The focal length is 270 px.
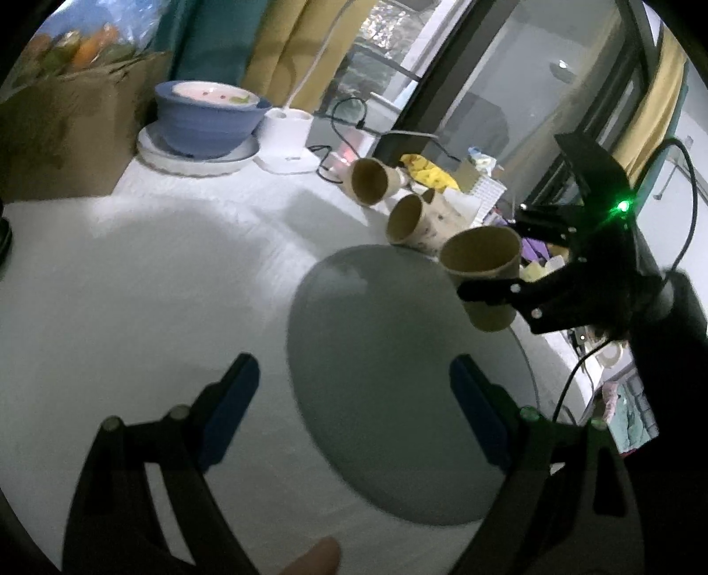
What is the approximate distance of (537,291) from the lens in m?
0.15

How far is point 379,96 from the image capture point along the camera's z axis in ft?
1.62

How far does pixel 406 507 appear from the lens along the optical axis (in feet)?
0.42

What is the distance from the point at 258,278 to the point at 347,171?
24.6 centimetres

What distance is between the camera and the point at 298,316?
0.20 m

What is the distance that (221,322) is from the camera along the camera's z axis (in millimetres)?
167

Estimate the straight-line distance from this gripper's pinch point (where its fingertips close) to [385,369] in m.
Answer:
0.08

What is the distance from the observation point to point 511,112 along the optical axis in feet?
2.00

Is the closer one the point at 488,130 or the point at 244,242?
the point at 244,242

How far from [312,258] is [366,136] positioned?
263 mm

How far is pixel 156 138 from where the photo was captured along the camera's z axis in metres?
0.23

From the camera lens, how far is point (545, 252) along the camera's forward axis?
606 mm

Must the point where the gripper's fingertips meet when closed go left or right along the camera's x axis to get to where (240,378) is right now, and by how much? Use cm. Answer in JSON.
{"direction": "left", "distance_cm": 4.2}

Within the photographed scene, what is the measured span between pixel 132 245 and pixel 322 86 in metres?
0.35

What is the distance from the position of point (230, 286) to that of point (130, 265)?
0.09m

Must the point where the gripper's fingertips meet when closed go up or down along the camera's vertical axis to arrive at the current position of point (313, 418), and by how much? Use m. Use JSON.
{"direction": "down", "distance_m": 0.047}

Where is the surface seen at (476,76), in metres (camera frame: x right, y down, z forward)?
(0.321, -0.544, 0.489)

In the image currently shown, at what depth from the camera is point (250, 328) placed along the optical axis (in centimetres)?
17.5

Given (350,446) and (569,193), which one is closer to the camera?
(350,446)

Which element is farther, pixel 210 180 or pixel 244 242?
pixel 210 180

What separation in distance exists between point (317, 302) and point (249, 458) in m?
0.13

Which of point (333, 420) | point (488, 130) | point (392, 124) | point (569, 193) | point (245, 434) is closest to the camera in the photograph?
point (245, 434)

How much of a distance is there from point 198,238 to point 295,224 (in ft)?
0.35

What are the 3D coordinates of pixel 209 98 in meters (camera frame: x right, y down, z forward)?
(-0.200, -0.259, 0.269)

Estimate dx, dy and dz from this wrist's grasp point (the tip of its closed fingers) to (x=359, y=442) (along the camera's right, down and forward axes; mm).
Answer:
(5, 65, 21)

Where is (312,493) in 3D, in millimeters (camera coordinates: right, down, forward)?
(-23, 117, 118)

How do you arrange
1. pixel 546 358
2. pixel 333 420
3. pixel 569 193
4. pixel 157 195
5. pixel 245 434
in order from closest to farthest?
1. pixel 245 434
2. pixel 333 420
3. pixel 157 195
4. pixel 546 358
5. pixel 569 193
